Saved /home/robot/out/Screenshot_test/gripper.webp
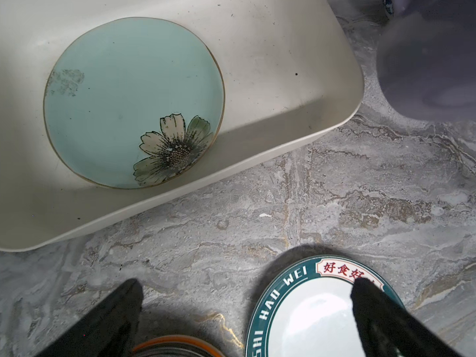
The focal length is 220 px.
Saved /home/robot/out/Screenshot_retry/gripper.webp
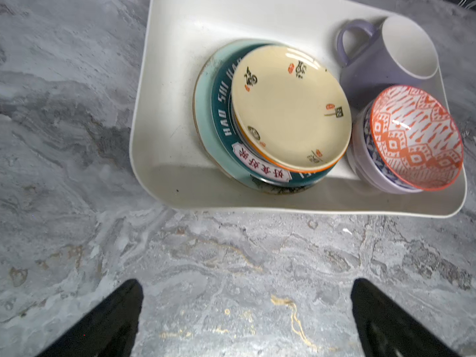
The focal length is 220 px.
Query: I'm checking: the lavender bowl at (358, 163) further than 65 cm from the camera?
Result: nope
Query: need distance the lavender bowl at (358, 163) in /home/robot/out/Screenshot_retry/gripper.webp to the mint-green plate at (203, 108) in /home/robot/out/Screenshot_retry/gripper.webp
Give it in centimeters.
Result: ~20.2 cm
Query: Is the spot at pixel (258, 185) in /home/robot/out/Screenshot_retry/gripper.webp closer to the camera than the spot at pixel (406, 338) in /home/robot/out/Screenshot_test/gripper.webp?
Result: nope
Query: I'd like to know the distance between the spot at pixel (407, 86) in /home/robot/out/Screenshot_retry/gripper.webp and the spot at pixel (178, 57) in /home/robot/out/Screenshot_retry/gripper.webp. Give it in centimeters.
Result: ~28.5 cm
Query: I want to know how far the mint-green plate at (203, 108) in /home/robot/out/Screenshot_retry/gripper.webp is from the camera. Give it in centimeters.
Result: ~25.1 cm
